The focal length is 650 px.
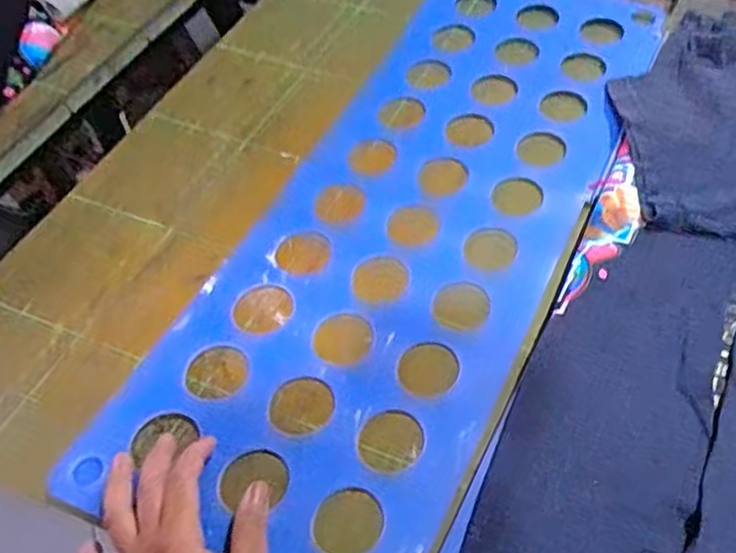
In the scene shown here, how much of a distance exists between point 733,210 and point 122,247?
1.448 ft

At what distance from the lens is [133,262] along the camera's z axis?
1.687ft

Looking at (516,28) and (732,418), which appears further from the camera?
(516,28)

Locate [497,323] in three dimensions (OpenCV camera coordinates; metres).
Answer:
(0.088, 0.032, 0.428)

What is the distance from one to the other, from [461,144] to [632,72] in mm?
166

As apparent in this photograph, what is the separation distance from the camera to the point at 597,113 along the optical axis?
0.52 m

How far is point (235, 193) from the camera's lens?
21.42 inches

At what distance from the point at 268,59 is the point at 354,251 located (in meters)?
0.23

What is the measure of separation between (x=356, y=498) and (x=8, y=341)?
0.26m

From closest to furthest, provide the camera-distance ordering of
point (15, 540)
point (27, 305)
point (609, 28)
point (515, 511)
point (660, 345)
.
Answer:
point (515, 511), point (660, 345), point (27, 305), point (609, 28), point (15, 540)

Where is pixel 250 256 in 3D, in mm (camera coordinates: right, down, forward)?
(-80, -12, 489)

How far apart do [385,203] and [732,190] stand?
254 mm

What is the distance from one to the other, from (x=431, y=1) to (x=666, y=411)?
1.518ft

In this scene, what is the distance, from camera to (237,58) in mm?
623

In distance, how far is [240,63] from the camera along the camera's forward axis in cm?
62.0

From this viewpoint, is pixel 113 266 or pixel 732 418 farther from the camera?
pixel 113 266

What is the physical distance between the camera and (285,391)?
1.390 ft

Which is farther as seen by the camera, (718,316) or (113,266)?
(113,266)

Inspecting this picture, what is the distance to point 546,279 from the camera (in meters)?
0.44

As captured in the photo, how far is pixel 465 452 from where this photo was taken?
0.38m

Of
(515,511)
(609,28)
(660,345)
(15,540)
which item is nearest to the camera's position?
(515,511)

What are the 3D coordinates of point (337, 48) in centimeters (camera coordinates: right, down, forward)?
(-2.3, -20.4, 62.9)

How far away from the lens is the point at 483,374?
15.94 inches
